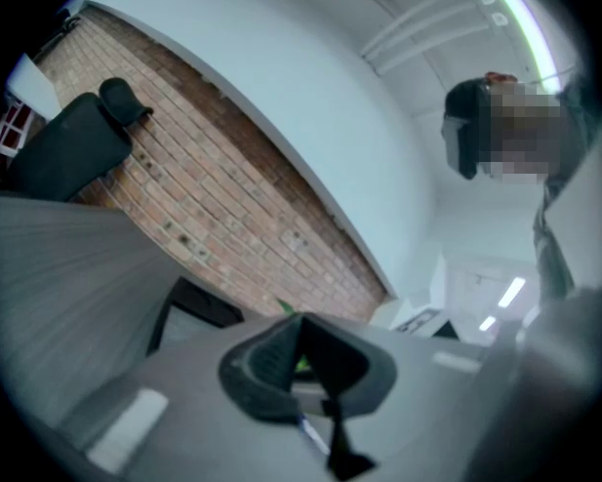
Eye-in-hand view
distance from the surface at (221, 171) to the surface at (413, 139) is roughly 1676 millimetres
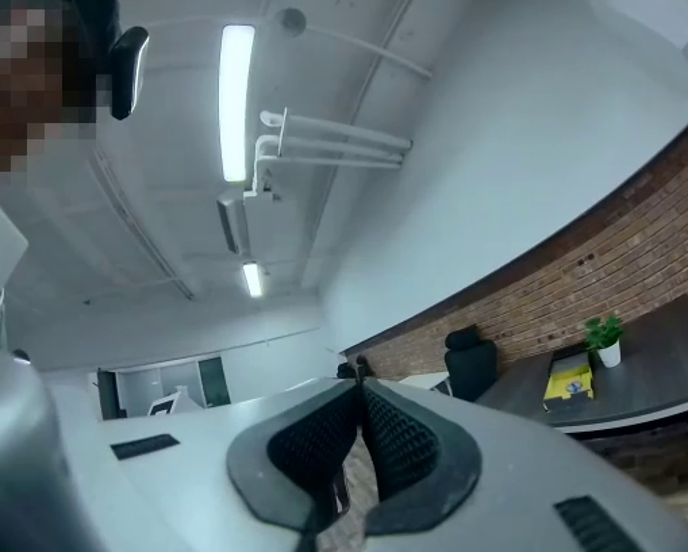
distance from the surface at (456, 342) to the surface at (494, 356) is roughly 345 millimetres
